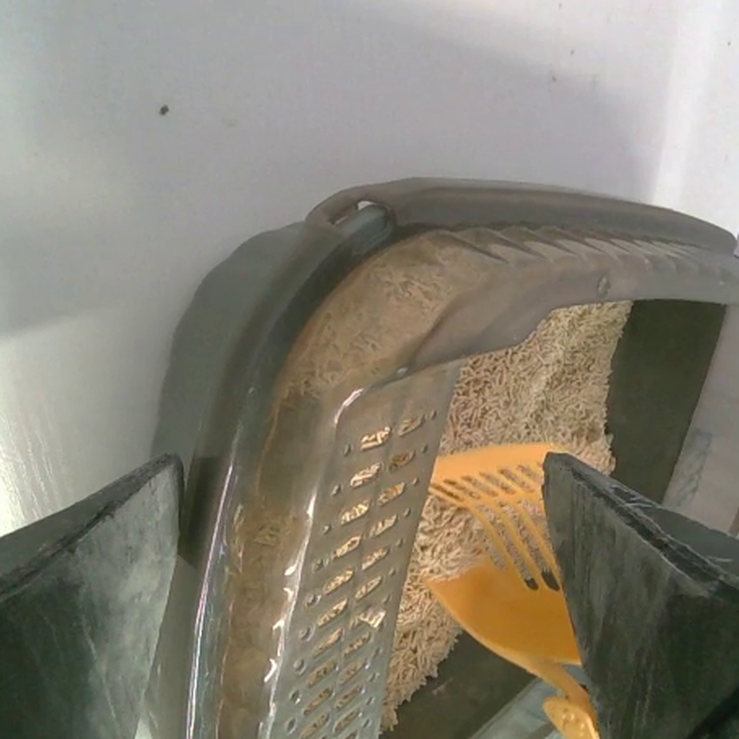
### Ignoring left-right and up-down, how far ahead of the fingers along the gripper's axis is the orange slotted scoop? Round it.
The axial distance from the jaws to the orange slotted scoop is 3 cm.

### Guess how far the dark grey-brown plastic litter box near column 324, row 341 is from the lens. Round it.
The picture puts the dark grey-brown plastic litter box at a depth of 13 cm.

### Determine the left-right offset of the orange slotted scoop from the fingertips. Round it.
Measured left/right from the fingertips, the orange slotted scoop sits 6 cm to the right.

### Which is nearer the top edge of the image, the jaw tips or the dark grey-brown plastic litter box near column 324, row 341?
The dark grey-brown plastic litter box near column 324, row 341 is closer to the top edge than the jaw tips.

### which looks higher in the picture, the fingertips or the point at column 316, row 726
In the picture, the fingertips appear higher than the point at column 316, row 726.

